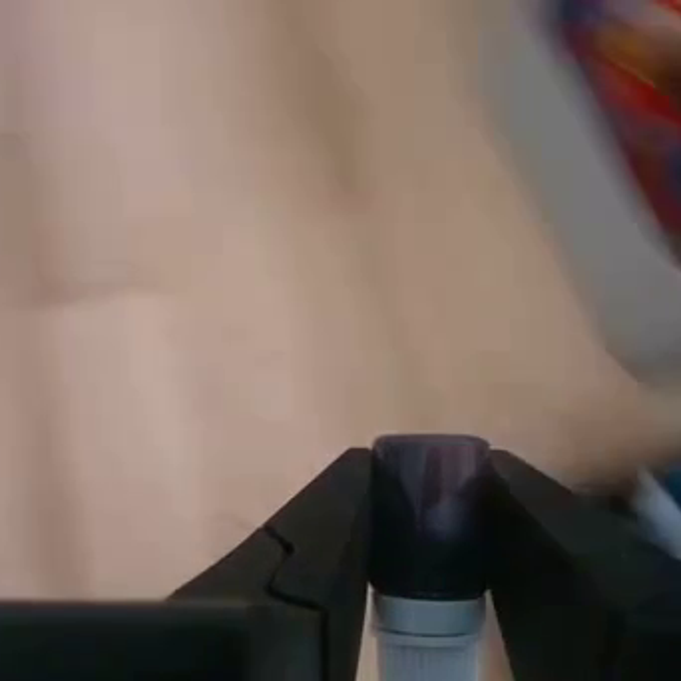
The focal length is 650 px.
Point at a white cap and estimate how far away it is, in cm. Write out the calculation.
Location: (425, 628)
Opposite edges: (379, 655), (476, 655)
Span in the image = 476 - 379 = 97 px
True span ≈ 1.4 cm
Depth = focal length * true span / span in the image = 650 * 1.4 / 97 = 9.4 cm
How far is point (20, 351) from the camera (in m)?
0.23
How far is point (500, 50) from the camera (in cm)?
28.2
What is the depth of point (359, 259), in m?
0.26
